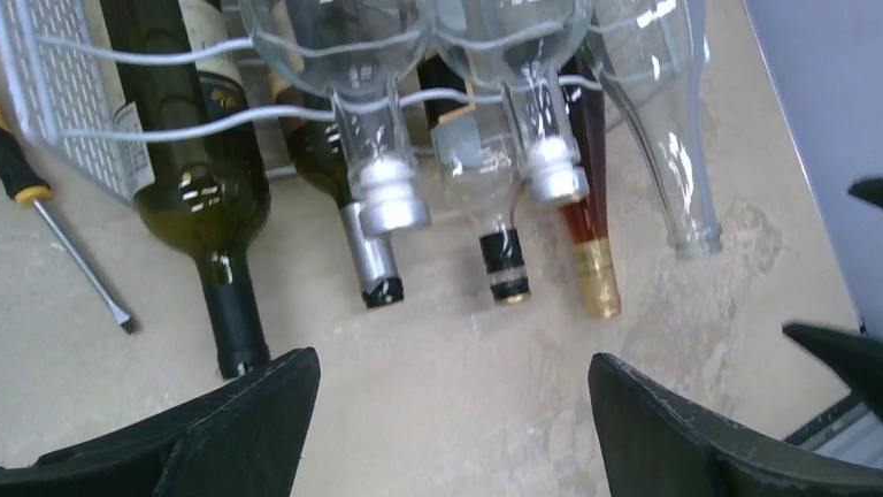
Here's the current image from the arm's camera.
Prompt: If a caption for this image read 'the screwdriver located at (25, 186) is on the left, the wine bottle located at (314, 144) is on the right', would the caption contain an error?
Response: no

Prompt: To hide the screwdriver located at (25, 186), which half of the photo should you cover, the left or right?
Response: left

